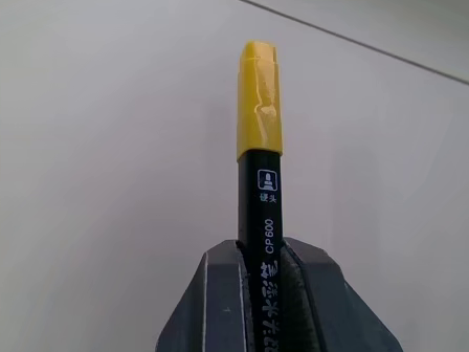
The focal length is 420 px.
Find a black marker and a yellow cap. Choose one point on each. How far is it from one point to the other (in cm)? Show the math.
Black marker: at (268, 294), depth ≈ 8.5 cm
Yellow cap: at (260, 95), depth ≈ 10.2 cm
Gap in the image plane ≈ 4.6 cm
Depth gap = 10.2 - 8.5 = 1.7 cm
Straight-line distance = sqrt(gap in the image plane^2 + depth gap^2) = sqrt(4.6^2 + 1.7^2) = 4.9 cm
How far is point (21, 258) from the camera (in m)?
0.12
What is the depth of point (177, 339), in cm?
6.6
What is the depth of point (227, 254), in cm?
8.5
